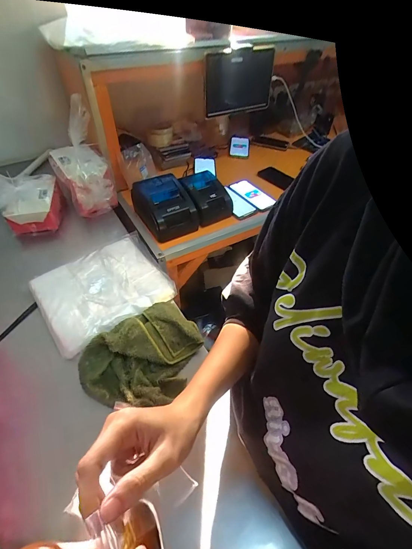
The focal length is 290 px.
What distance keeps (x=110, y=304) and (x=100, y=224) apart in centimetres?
33.6

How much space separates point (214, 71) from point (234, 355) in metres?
0.804

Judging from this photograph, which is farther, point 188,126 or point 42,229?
point 188,126

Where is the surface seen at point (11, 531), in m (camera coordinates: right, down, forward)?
(-0.289, 0.382, 0.425)

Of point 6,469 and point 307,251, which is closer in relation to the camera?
point 307,251

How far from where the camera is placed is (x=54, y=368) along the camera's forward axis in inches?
24.41

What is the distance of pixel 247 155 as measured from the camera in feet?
3.862

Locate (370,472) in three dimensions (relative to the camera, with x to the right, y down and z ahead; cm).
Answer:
(11.9, 14.4, 20.8)

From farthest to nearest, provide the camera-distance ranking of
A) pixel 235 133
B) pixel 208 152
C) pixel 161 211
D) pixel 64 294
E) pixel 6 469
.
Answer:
1. pixel 235 133
2. pixel 208 152
3. pixel 161 211
4. pixel 64 294
5. pixel 6 469

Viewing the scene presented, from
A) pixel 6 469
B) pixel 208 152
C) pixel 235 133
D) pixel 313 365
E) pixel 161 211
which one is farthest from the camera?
pixel 235 133

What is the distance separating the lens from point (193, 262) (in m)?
0.818

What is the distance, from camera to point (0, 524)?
0.425m

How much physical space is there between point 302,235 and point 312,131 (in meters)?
1.294

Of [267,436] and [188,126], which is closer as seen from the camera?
[267,436]

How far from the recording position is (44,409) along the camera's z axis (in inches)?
22.78

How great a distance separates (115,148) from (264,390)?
0.978m

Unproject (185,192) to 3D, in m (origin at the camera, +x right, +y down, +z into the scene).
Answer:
(-0.057, -0.231, 0.803)

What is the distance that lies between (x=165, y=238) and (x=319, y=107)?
1.057 meters

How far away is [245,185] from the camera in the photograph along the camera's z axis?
963 mm

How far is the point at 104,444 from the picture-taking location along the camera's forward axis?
22.0cm

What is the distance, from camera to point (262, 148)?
1.209 meters

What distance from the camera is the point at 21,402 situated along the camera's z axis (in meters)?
0.562

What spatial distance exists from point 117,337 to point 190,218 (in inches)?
15.84
